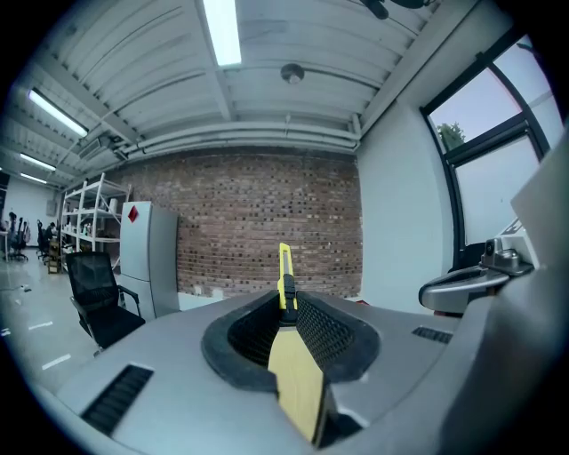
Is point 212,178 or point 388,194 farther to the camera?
point 212,178

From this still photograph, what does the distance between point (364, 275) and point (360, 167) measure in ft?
5.281

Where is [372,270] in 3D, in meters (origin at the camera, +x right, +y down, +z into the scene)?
(1.137, 0.593, 1.550)

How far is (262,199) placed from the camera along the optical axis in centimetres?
171.5

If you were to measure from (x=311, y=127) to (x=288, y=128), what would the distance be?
0.919 ft

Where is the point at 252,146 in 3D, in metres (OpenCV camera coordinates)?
(-0.495, -1.171, 1.771)

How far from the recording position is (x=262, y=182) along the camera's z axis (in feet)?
5.688

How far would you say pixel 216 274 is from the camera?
5.159 feet

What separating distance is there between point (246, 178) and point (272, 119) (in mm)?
942

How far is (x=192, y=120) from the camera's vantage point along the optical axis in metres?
1.447

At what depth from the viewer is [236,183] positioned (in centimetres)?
169.9

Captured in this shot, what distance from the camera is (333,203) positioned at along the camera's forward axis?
1.799 m

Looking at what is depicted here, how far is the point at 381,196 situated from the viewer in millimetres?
1425

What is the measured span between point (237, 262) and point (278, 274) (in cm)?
54.0

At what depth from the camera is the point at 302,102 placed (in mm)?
1339

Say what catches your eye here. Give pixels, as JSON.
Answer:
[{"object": "knife", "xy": [284, 275]}]

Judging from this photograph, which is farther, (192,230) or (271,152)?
(271,152)

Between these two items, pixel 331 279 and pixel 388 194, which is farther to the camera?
pixel 331 279
